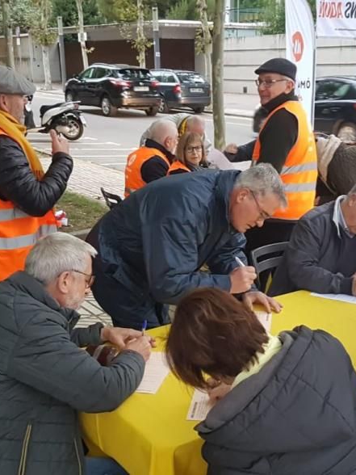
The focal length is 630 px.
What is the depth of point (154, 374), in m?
2.406
